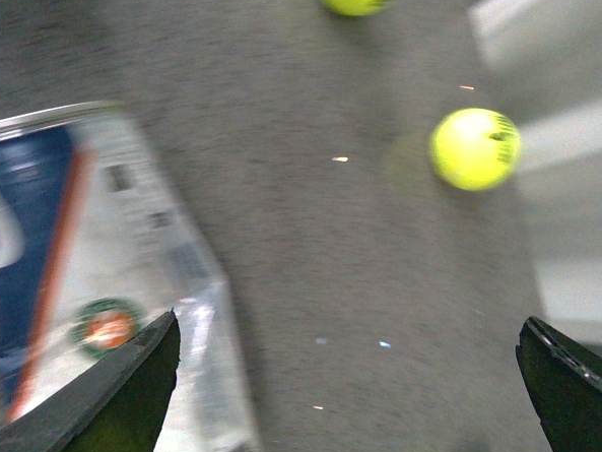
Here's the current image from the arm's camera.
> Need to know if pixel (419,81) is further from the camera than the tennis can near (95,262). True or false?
True.
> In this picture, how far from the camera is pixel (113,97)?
23.1 centimeters.
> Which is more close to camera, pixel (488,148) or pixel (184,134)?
Pixel (184,134).
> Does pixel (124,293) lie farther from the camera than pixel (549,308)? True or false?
False.
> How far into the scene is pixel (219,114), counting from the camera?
26.3 centimeters.
